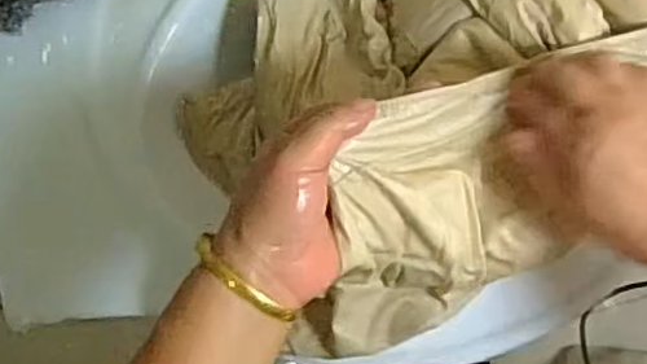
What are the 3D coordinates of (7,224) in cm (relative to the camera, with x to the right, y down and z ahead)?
(-21.7, 2.8, 59.2)

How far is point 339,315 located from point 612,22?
252mm

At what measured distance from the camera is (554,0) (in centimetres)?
50.5

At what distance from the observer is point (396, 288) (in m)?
0.500

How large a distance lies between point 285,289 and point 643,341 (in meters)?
0.998

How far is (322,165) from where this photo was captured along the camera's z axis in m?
0.407

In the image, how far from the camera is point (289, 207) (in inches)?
15.83

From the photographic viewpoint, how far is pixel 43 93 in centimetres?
59.2

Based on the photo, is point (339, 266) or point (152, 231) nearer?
point (339, 266)

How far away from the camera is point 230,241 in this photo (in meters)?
0.400

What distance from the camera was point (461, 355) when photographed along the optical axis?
0.534 metres

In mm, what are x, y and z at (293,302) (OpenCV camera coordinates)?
(-14, 59, 409)

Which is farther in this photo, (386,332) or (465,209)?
(386,332)

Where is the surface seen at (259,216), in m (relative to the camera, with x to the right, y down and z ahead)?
(-0.030, 0.016, 0.401)

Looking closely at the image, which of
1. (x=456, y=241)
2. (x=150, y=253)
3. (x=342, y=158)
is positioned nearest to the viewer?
(x=342, y=158)

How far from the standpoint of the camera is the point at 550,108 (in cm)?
44.0

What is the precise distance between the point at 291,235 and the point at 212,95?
0.787 ft

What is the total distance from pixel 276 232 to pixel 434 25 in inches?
8.73

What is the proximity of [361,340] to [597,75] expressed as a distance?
0.212 metres

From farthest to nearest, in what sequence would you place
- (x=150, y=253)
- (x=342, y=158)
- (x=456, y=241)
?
(x=150, y=253), (x=456, y=241), (x=342, y=158)

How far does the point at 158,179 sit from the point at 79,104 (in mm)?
78

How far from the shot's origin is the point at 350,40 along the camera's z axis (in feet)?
2.013

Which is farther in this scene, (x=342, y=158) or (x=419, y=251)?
(x=419, y=251)
